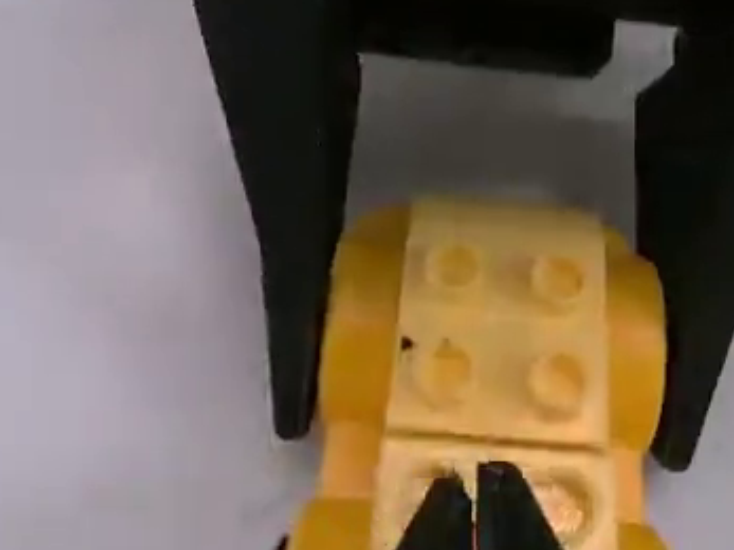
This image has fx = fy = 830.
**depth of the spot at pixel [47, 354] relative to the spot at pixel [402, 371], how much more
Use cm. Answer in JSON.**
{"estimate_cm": 5}

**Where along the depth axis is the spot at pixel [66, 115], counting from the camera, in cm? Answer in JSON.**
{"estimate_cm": 20}

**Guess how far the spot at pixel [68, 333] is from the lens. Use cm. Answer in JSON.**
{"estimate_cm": 17}

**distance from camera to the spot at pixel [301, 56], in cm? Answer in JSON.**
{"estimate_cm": 12}

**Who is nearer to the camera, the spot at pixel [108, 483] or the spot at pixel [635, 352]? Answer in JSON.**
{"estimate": "spot at pixel [635, 352]"}

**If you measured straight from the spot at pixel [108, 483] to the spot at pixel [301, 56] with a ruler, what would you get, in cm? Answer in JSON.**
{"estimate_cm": 9}

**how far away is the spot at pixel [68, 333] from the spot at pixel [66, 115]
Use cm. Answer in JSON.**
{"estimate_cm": 5}

